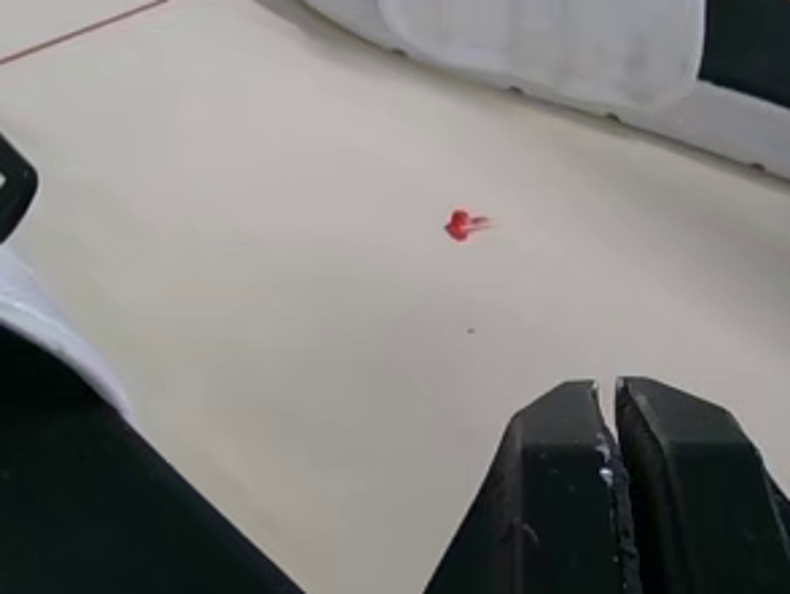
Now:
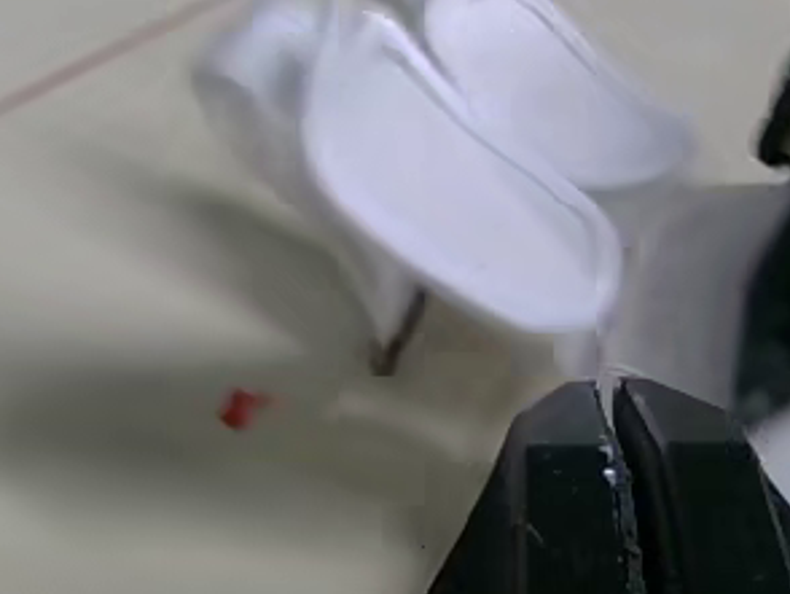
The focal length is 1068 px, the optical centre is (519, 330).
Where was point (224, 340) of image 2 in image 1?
[441, 165]
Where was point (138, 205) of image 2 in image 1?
[372, 50]
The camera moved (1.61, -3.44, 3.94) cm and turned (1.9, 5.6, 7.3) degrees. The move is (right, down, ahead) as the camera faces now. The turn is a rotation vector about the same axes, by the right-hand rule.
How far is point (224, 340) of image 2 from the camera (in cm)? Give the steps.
Match in image 1: (441, 165)
Lens distortion: small
With the camera's turn undone = (441, 165) rotated by (-1.9, -5.6, -7.3) degrees = (317, 217)
Shift in y = 217 - 340 = -123 px
Pixels from centre = 217 - 330 = -113 px
Depth = (focal length · move down - pixels from centre · move ahead) / shift = (1068 · (-3.44) - (-113) · 3.94) / (-123) = (-3673.92 - (-445.22)) / (-123) = -3228.7 / (-123) = 26.2 cm
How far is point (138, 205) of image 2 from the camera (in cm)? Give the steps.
Match in image 1: (372, 50)
Lens distortion: small
With the camera's turn undone = (372, 50) rotated by (-1.9, -5.6, -7.3) degrees = (233, 110)
Shift in x = 233 - 138 = 95 px
Pixels from centre = 233 - 519 = -286 px
Depth = (focal length · move right - pixels from centre · move ahead) / shift = (1068 · 1.61 - (-286) · 3.94) / 95 = (1719.48 - (-1126.84)) / 95 = 2846.32 / 95 = 30.0 cm
